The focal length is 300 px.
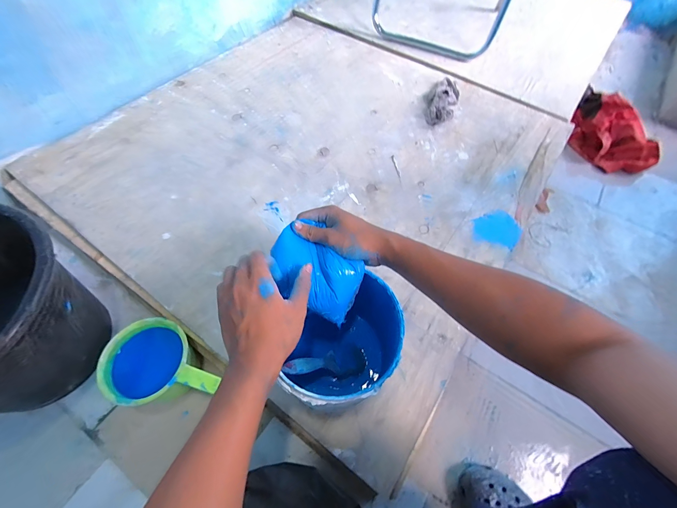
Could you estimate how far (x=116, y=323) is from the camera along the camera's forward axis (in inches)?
24.97

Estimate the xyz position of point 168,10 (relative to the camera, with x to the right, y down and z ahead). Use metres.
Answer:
(-0.448, -0.644, 0.803)

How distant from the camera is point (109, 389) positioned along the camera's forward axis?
1.555 ft

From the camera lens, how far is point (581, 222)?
0.795m

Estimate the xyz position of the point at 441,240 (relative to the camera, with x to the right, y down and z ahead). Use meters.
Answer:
(0.223, -0.030, 0.658)

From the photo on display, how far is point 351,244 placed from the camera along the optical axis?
15.29 inches

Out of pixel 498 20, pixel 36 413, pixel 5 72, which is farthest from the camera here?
pixel 498 20

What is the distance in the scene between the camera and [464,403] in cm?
58.3

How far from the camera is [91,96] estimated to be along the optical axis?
759mm

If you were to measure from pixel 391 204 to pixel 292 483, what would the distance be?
54.8 centimetres

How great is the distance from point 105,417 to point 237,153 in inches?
23.88

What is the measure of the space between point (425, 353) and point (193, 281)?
46.0 cm

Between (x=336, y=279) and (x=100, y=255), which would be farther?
(x=100, y=255)

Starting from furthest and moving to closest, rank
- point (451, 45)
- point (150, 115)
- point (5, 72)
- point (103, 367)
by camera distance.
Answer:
point (451, 45), point (150, 115), point (5, 72), point (103, 367)

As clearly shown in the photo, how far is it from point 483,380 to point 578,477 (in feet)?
1.281

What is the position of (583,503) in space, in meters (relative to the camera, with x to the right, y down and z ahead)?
(0.175, 0.177, 0.216)

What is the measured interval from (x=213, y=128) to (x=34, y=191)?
41.2 cm

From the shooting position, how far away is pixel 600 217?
0.807 m

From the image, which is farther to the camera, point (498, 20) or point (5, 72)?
point (498, 20)

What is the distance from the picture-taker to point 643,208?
0.822 meters

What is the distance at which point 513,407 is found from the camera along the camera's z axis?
57.9 cm

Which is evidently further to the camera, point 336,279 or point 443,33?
point 443,33

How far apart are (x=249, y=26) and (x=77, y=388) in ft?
3.661
